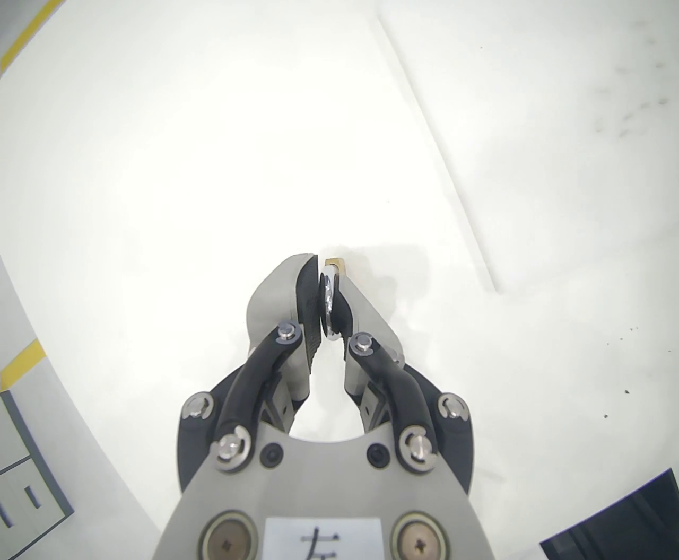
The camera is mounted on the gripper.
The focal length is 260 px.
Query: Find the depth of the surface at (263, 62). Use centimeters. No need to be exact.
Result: 16 cm.
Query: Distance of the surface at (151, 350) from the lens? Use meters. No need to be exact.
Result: It's 0.19 m away.
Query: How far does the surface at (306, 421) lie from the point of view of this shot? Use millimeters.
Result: Somewhere near 184 mm.
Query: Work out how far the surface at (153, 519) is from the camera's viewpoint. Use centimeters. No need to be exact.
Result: Depth: 22 cm.
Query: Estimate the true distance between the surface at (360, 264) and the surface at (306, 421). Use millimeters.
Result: Around 121 mm.
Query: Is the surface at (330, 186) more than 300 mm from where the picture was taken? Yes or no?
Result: No
